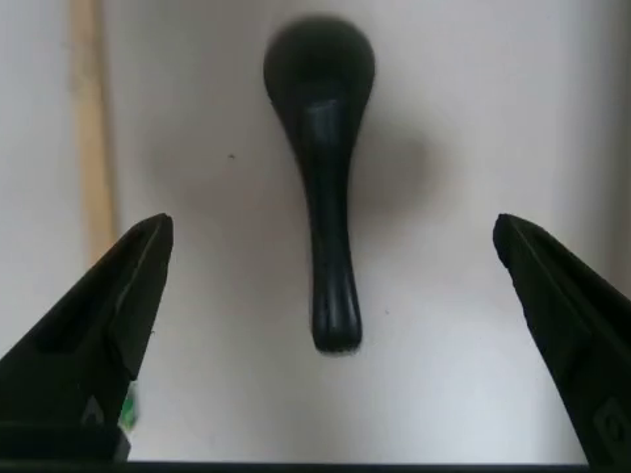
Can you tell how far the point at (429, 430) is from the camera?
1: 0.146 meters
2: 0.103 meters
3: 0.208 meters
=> 3
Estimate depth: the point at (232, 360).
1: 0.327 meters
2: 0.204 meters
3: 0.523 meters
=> 2
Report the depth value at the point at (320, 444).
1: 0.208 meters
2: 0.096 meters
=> 1
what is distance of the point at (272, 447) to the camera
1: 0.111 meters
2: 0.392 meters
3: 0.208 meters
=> 3
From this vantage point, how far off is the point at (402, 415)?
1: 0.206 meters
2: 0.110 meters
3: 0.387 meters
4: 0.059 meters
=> 1
